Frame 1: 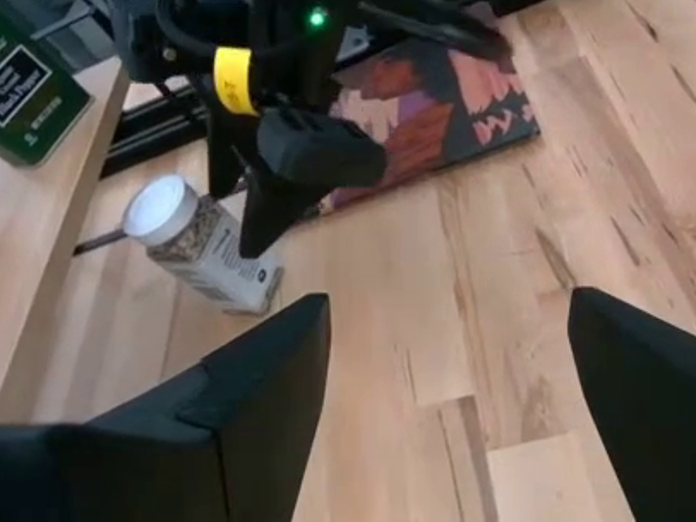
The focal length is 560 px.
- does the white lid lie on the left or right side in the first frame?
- Left.
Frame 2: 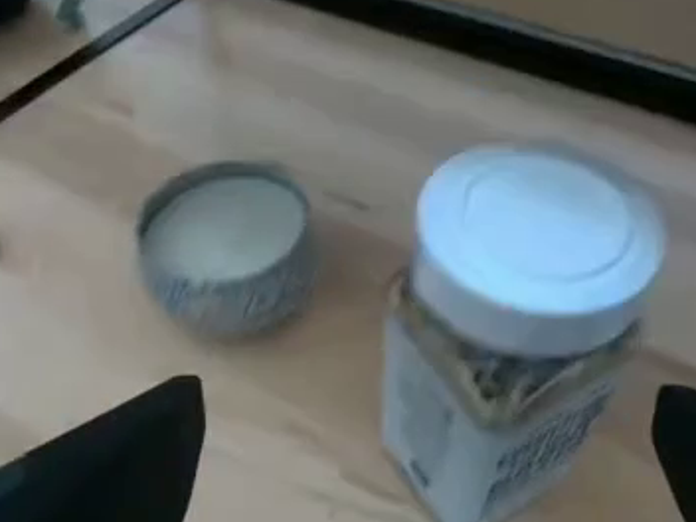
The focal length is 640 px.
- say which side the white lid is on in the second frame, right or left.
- Right.
